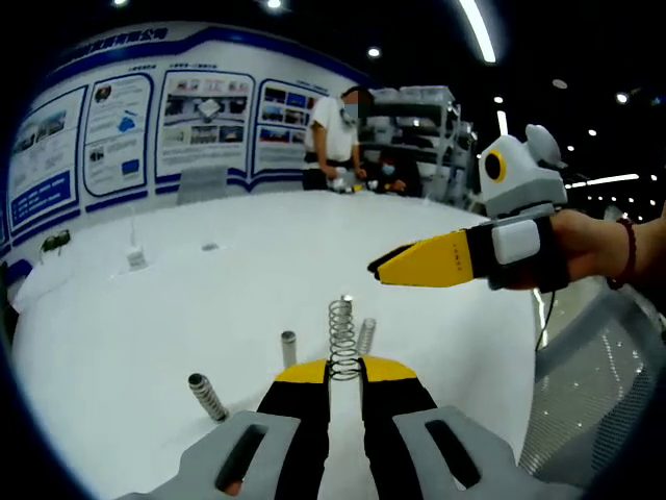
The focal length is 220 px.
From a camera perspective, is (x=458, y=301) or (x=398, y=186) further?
(x=398, y=186)

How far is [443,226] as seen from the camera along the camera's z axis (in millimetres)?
838

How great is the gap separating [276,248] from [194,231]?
0.266 meters

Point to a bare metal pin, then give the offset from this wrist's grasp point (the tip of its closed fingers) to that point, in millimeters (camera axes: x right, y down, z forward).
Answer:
(288, 347), offset (-42, 14, 44)

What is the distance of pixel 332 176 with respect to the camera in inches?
57.15

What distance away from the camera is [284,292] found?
316 mm

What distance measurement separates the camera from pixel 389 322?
10.90 inches

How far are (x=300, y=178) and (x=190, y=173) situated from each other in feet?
4.712

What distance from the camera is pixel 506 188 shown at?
135 millimetres

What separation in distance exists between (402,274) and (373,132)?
2.953 metres

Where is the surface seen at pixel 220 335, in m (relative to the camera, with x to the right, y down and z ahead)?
(-0.136, 0.093, 0.216)

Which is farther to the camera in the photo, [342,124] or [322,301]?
[342,124]

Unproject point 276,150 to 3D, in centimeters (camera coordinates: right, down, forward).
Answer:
(-69.1, -116.6, 219.1)

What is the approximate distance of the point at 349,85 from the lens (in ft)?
8.116

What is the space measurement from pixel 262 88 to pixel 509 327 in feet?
8.498

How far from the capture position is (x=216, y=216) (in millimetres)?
656

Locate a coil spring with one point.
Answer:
(342, 331)

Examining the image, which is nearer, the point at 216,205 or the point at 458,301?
the point at 458,301

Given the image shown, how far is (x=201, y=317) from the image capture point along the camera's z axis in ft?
0.776
